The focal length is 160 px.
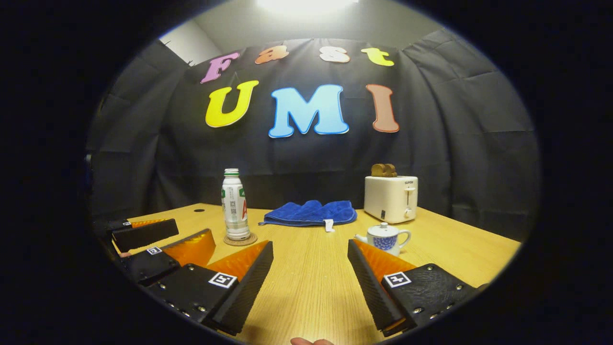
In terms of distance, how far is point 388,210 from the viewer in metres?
0.413

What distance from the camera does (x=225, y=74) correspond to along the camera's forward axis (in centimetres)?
67.4

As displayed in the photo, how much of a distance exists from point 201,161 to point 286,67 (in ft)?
2.533

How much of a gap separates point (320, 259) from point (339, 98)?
0.736 m

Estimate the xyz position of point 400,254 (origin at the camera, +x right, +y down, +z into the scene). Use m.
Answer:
(0.186, 0.178, 0.224)

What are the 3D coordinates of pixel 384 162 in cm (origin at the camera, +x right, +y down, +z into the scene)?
(35.7, -7.2, 63.9)

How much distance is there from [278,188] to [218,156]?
36.5 centimetres

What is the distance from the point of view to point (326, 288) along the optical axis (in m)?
0.166

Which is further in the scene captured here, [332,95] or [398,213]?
[332,95]

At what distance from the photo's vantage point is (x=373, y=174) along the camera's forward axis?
1.804 ft

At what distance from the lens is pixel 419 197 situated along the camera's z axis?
23.36 inches

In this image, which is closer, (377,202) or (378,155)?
(377,202)

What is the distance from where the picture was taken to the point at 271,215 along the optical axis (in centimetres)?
49.4

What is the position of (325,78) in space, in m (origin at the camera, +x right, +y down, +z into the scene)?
(0.097, -0.592, 0.654)

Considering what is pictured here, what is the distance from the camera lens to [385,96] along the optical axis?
2.065ft

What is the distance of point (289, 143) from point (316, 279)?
0.584 m

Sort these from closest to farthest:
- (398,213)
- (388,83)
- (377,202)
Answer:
(398,213)
(377,202)
(388,83)

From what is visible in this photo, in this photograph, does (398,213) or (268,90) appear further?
(268,90)

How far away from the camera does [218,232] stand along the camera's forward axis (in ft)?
1.182

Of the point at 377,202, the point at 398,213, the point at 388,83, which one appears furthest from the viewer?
the point at 388,83

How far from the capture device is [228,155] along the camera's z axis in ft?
2.194

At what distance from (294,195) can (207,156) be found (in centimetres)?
50.6

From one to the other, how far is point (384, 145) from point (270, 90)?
0.655 metres
